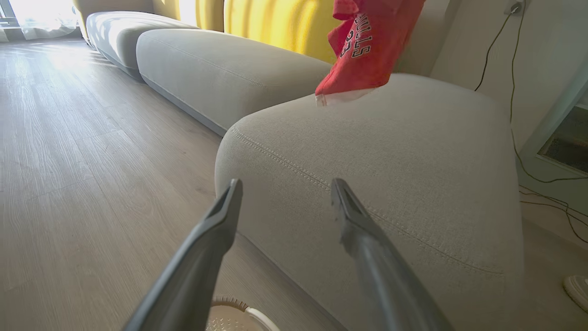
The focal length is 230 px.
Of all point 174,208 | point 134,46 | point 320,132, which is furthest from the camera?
point 134,46

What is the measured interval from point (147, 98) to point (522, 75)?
2030 millimetres

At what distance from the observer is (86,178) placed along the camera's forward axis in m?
0.75

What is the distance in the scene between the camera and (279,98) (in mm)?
759

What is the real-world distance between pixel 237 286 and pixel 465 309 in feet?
1.47

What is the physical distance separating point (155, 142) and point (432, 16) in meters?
1.39

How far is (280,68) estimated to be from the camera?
31.25 inches

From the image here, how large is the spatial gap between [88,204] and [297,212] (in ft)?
2.27

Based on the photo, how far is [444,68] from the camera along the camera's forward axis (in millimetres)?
1243

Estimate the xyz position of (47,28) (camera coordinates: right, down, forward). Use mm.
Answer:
(-2725, -1455, 2330)

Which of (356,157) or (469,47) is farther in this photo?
(469,47)

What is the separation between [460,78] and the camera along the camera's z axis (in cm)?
122.7

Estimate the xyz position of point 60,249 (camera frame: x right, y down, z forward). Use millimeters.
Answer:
(-585, 230, 540)

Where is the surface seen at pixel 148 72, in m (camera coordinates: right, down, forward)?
(-0.805, -0.480, 1.243)

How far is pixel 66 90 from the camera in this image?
4.268 ft

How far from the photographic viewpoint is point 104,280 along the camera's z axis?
49.8 cm

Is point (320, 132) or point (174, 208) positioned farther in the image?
point (174, 208)

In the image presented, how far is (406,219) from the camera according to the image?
0.995 ft

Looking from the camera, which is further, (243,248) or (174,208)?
(174,208)

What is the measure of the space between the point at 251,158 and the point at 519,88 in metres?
1.44

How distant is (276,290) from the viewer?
53.7 centimetres

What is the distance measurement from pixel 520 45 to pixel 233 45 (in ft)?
4.48

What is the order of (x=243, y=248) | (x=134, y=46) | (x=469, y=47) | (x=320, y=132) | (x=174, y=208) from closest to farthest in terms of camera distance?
(x=320, y=132)
(x=243, y=248)
(x=174, y=208)
(x=469, y=47)
(x=134, y=46)
